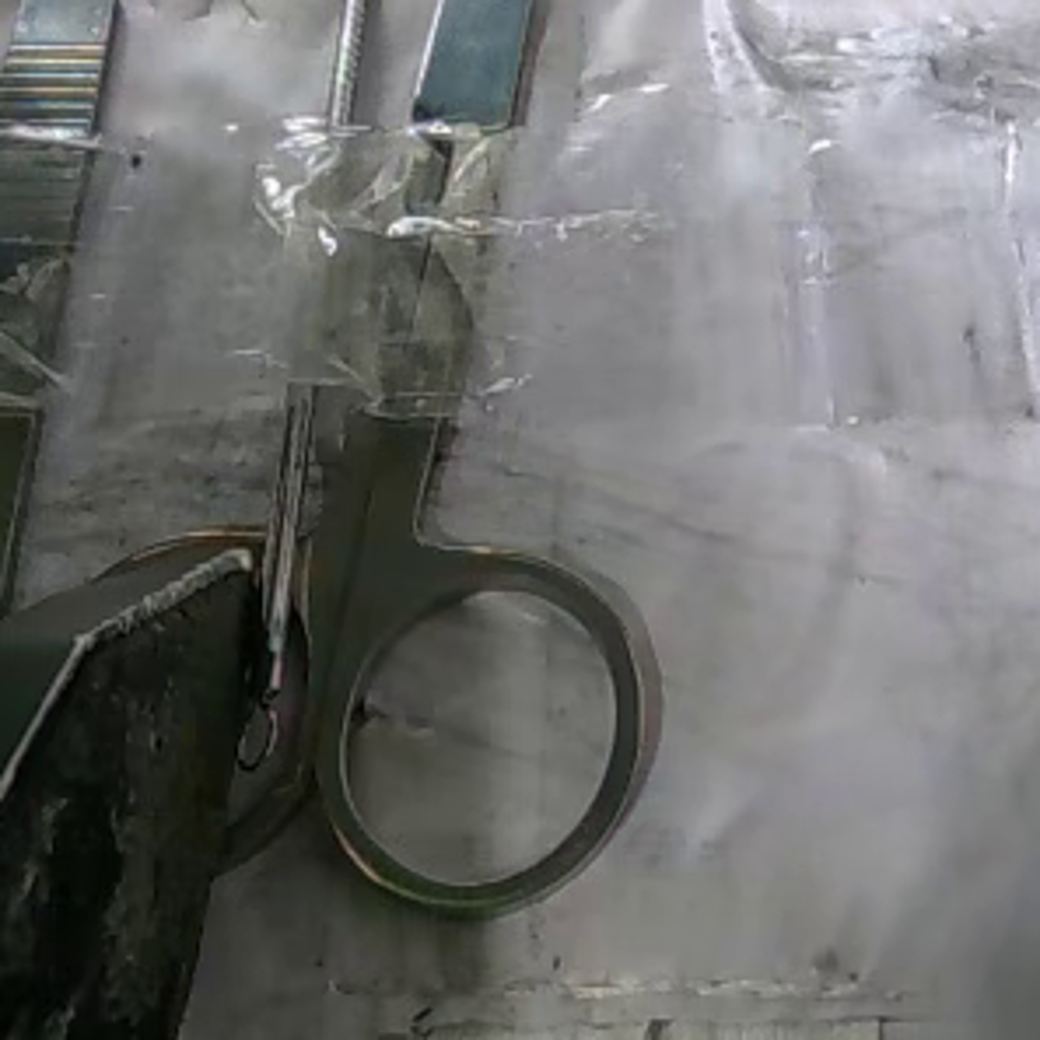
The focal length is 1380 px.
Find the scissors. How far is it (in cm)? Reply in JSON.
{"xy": [372, 572], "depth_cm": 10.9}
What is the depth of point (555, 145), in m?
0.135
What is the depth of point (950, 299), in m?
0.126
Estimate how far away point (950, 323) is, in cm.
12.5
